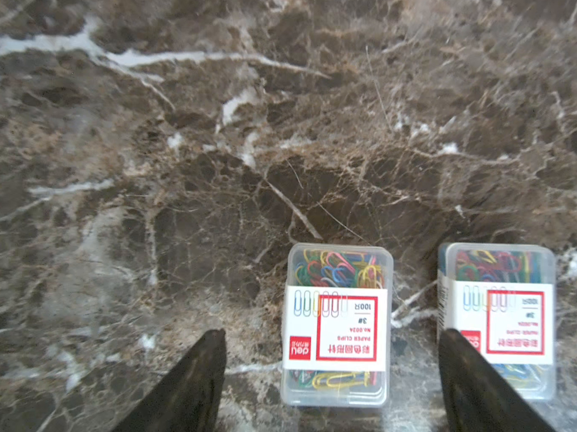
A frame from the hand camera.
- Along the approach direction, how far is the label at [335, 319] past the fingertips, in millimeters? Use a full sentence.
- Ignoring sideways offset, the label at [335, 319] is ahead of the fingertips along the tool axis by 30 millimeters.
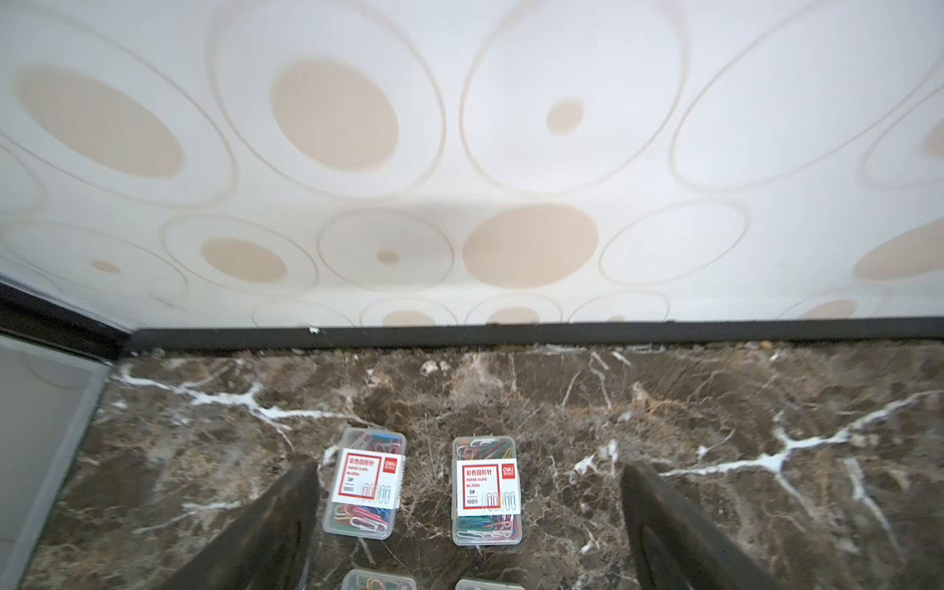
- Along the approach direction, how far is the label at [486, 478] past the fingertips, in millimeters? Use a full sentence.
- Ignoring sideways offset, the label at [486, 478] is ahead of the fingertips along the tool axis by 107 millimeters.
